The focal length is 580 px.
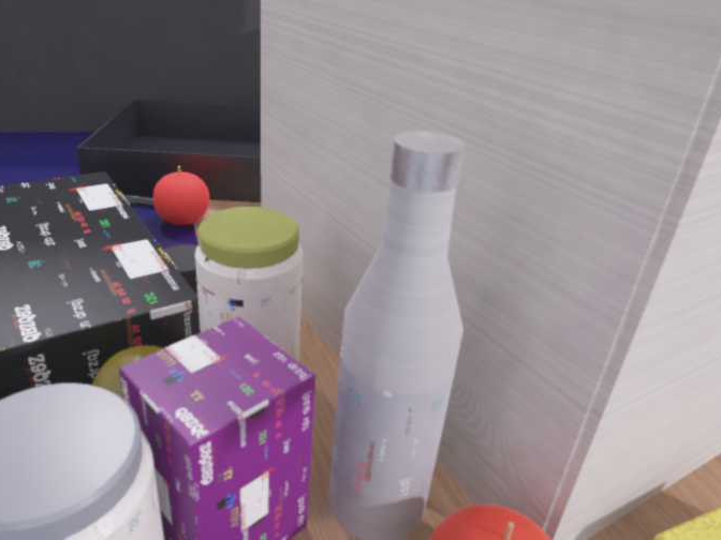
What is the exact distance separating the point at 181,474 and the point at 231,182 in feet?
1.694

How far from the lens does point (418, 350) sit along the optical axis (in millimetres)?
273

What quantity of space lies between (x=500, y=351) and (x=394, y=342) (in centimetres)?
8.0

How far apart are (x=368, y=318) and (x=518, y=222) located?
88 mm

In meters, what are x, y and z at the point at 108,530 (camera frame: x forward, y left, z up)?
(0.217, 0.096, -0.100)

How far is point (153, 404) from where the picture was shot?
258 millimetres

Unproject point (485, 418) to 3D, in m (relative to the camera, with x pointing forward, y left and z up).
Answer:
(0.346, -0.072, -0.087)

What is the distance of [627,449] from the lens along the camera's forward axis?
1.053 feet

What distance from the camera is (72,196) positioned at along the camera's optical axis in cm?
58.3

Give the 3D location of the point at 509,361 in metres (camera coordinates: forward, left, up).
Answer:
(0.319, -0.079, -0.049)

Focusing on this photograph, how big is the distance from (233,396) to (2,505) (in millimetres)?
99

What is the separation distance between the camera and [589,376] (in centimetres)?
27.7

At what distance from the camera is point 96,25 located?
2.827 ft

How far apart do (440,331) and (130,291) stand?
0.898 ft

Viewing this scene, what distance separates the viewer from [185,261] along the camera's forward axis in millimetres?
555

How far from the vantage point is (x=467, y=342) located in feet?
1.130

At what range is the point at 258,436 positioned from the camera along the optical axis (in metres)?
0.272
